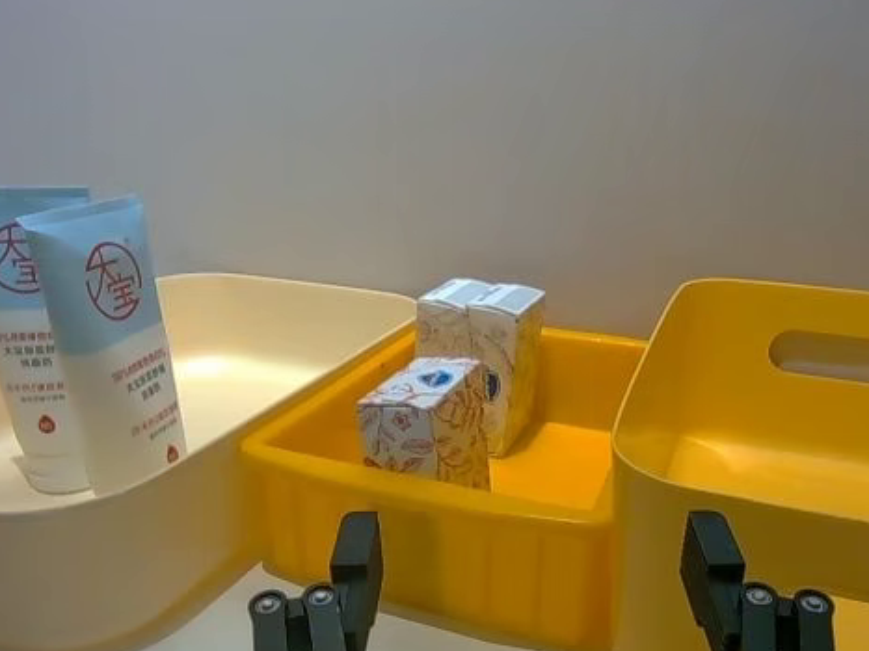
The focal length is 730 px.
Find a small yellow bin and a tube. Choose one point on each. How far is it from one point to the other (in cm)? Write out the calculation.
Small yellow bin: pixel (512, 560), depth ≈ 31.1 cm
Tube: pixel (90, 252), depth ≈ 33.6 cm
Gap across the image ≈ 23.8 cm
Depth gap = 33.6 - 31.1 = 2.5 cm
Distance = √(gap across the image² + depth gap²) = √(23.8² + 2.5²) = 23.9 cm
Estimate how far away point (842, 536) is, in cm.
20.8
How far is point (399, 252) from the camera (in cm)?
56.3
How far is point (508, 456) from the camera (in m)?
0.489
